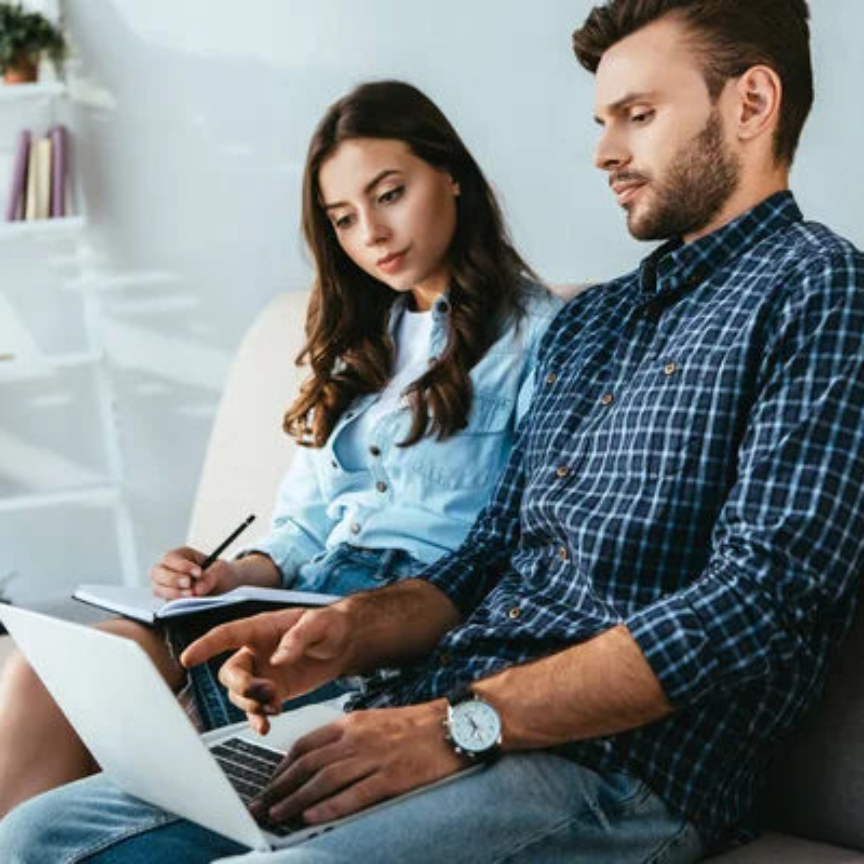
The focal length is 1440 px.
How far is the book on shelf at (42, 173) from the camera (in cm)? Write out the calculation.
Opposite edges: (44, 136), (40, 219)
Physical size ~ 18.5 cm
Size in the image = sqrt((44 - 40)**2 + (219 - 136)**2) = 83 px
Depth = focal length * physical size / size in the image = 1440 * 18.5 / 83 = 321.0 cm
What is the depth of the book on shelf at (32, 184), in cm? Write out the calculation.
Opposite edges: (33, 137), (30, 220)
Physical size ~ 18.6 cm
Size in the image = sqrt((33 - 30)**2 + (220 - 137)**2) = 83 px
Depth = focal length * physical size / size in the image = 1440 * 18.6 / 83 = 322.7 cm
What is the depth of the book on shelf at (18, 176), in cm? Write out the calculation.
Opposite edges: (22, 130), (14, 221)
Physical size ~ 20.6 cm
Size in the image = sqrt((22 - 14)**2 + (221 - 130)**2) = 91 px
Depth = focal length * physical size / size in the image = 1440 * 20.6 / 91 = 326.0 cm
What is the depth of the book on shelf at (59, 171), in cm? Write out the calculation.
Opposite edges: (57, 124), (59, 217)
Physical size ~ 20.8 cm
Size in the image = sqrt((59 - 57)**2 + (217 - 124)**2) = 93 px
Depth = focal length * physical size / size in the image = 1440 * 20.8 / 93 = 322.1 cm
